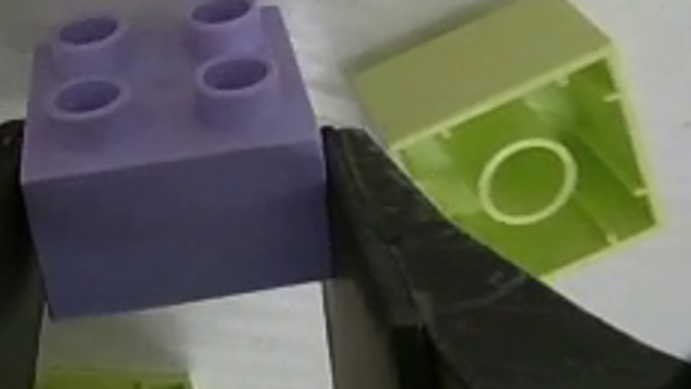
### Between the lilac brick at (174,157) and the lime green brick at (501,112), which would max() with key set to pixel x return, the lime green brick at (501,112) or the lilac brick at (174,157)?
the lime green brick

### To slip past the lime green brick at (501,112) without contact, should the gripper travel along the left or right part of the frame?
left

